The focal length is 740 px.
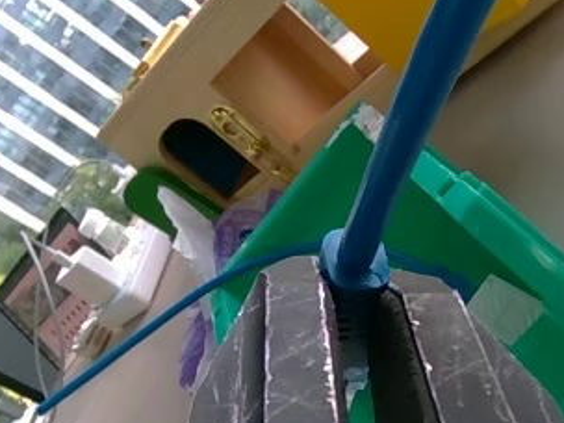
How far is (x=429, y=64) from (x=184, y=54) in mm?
370

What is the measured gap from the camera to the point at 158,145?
46.8 cm

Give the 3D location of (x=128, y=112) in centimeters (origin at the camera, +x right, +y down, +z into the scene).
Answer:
(-9.4, -6.0, 45.5)

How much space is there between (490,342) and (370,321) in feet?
0.06

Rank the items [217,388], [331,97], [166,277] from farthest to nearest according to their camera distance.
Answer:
1. [166,277]
2. [331,97]
3. [217,388]

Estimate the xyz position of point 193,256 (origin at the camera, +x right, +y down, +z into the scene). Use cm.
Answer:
(-5.3, 2.8, 44.3)

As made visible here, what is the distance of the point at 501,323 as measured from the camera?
0.749ft

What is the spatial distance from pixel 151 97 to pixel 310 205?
16.2cm

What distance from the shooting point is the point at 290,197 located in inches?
13.09

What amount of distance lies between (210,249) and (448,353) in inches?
15.21

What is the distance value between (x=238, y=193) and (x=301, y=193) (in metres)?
0.14

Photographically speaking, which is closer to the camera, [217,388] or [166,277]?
[217,388]

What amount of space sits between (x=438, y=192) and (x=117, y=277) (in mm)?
465

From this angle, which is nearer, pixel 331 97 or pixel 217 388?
pixel 217 388

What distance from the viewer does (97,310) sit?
0.68 metres

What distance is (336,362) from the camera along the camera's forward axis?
7.2 centimetres

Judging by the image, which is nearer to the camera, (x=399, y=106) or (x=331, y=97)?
(x=399, y=106)

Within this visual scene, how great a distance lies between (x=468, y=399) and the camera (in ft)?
0.22

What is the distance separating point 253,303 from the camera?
84 mm

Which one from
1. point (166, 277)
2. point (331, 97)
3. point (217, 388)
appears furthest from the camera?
point (166, 277)

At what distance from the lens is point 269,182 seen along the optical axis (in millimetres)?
458

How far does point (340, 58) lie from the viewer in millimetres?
495

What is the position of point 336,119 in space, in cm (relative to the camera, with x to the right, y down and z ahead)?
(3.4, -5.6, 45.8)
